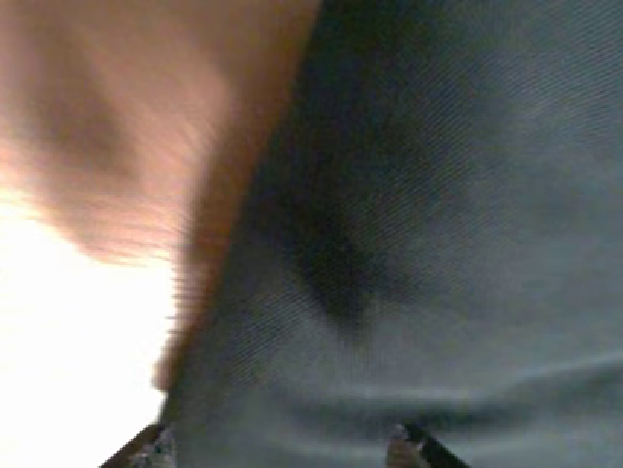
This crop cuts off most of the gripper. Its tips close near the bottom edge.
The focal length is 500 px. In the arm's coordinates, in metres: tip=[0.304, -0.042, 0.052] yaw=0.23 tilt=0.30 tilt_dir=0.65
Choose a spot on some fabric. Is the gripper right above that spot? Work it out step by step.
Fabric: at (489, 288)
Spot straight below the gripper: (224, 319)
Error right in the picture ≈ 0.090 m
Error up in the picture ≈ 0.005 m
Picture right, in the arm's axes = (cos(yaw), sin(yaw)) = (cos(0.23), sin(0.23)) = (0.974, 0.228)
Picture up, in the arm's axes = (-sin(yaw), cos(yaw)) = (-0.228, 0.974)
Move = error right · picture right + error up · picture up = 0.090 · (0.974, 0.228) + 0.005 · (-0.228, 0.974) = (0.087, 0.025) m
New position = tip + move = (0.304, -0.042) + (0.087, 0.025) = (0.391, -0.017) m
Distance to move = √(0.087² + 0.025²) = 0.091 m
Lined up (within 0.02 m)? 0.091 ≥ 0.02, so no
